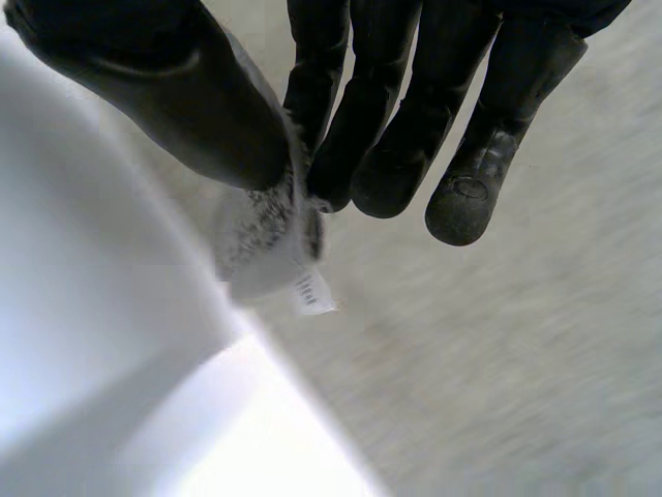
Find the distance between point (140, 468) and point (592, 440). Report lengths in cm. Reply in plain English.
=> The actual distance between point (140, 468) and point (592, 440) is close to 55.0 centimeters.
Point (71, 226) vs point (509, 355): is the first one nearer the camera? Yes or no?
=> yes
How much distance separates the camera from point (273, 64), in cm? Reply in plain English.
=> From the viewpoint of this photo, point (273, 64) is 60.3 centimeters away.
I'd like the distance from the camera to point (279, 58). Report lengths in cm. Reply in plain English.
=> Point (279, 58) is at a depth of 60.0 centimeters.
At what distance from the camera does point (140, 468) appear, in cm? Reply in plain English.
=> Point (140, 468) appears at a camera distance of 34.0 centimeters.
